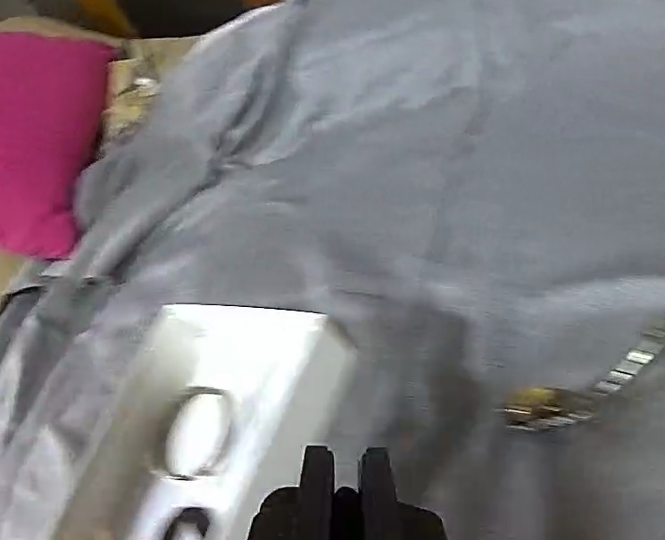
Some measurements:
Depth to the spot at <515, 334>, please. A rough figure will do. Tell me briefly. The spot at <515, 334> is at a depth of 277 mm.
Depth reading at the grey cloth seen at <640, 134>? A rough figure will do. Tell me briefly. The estimated depth of the grey cloth seen at <640, 134> from the camera is 323 mm.
